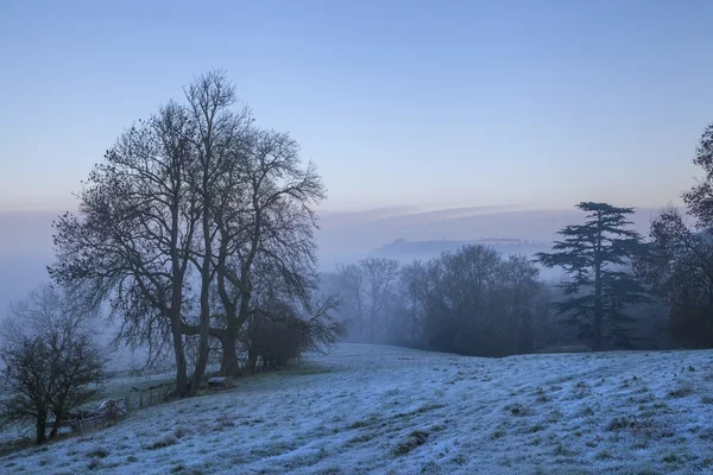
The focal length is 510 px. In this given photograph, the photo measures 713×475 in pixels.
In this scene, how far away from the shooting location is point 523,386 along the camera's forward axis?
15281 millimetres

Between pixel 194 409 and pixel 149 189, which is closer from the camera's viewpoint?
pixel 194 409

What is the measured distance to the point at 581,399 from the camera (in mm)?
12203

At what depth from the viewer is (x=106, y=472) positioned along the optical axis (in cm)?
1100

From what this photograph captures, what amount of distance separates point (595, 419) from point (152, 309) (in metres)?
19.6

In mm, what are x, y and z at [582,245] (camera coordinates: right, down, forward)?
(18973, 647, 42438)

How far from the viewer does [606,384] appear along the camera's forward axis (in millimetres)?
13852

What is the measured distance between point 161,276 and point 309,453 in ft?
50.5

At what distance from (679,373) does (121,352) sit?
73945 millimetres

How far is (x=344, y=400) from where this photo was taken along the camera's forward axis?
54.4ft

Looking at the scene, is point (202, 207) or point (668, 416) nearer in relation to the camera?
point (668, 416)

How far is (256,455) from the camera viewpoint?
1115cm

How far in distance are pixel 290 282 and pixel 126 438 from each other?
41.6 ft

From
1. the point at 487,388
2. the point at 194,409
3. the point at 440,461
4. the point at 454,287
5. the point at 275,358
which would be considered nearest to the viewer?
the point at 440,461

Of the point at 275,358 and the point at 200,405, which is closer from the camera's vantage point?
the point at 200,405

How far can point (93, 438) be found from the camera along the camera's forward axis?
15039mm

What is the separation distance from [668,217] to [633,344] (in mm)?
15759

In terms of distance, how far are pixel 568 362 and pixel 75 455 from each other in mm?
17269

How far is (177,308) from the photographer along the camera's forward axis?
23172 millimetres

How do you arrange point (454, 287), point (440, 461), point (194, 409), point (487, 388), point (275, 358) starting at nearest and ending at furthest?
point (440, 461), point (487, 388), point (194, 409), point (275, 358), point (454, 287)

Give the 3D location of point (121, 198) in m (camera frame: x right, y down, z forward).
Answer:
(-10.18, -1.68, 21.97)

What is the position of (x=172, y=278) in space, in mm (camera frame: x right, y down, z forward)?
(-8493, 1896, 23422)

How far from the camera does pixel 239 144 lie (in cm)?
2444
